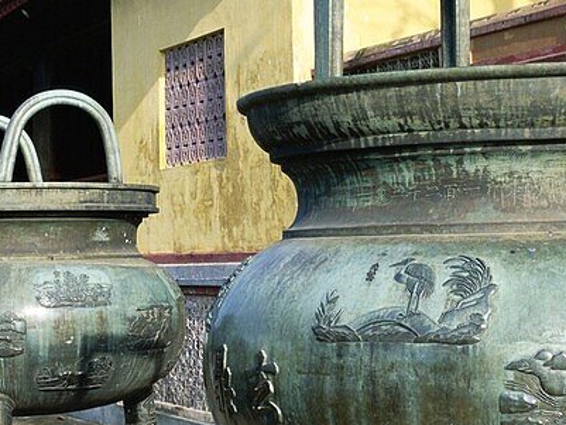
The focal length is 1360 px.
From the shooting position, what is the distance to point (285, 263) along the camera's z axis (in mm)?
2353

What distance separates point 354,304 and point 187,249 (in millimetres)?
7506

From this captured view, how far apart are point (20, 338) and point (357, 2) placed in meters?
3.91

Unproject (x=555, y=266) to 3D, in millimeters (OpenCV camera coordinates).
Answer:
(412, 81, 2058)

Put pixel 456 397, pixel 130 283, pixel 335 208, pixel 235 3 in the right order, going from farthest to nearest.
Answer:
pixel 235 3 → pixel 130 283 → pixel 335 208 → pixel 456 397

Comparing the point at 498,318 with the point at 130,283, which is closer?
the point at 498,318

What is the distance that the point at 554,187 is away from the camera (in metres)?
2.16

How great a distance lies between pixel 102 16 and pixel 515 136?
10.2 meters

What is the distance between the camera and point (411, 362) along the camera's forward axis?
2.04 meters

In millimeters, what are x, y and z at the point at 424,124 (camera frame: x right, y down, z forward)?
(228, -142, 2192)

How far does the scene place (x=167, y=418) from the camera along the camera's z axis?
382 inches

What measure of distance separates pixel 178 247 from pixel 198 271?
0.56 meters

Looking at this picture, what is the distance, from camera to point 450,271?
2.09m

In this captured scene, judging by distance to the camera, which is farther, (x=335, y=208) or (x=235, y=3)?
(x=235, y=3)

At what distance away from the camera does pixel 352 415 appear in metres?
2.10

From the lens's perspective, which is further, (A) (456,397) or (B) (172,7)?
(B) (172,7)

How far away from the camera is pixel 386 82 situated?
2191mm

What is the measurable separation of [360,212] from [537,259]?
0.36 m

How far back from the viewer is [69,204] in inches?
204

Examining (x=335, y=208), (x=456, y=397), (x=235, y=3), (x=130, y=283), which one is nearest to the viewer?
(x=456, y=397)

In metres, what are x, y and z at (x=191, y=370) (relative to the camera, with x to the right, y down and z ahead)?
(-0.65, 1.11, 9.59)

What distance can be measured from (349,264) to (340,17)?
0.84 metres

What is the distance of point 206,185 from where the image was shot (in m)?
9.29
